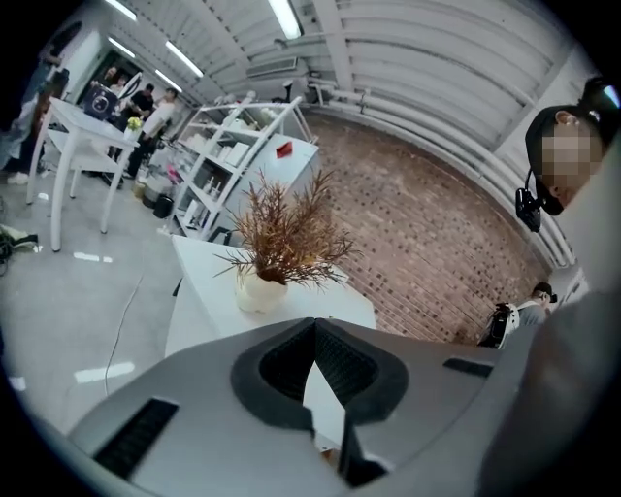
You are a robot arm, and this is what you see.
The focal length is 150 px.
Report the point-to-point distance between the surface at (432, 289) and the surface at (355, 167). 1.61m.
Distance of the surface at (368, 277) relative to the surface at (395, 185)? 1.06m.
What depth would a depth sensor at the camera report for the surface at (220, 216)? 1.29m.
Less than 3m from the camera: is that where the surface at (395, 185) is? Yes.
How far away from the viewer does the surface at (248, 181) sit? 1.23m.
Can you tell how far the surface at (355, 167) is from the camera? 1.62m.
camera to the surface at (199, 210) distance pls 1.60m.
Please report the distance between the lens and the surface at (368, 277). 1.44m.
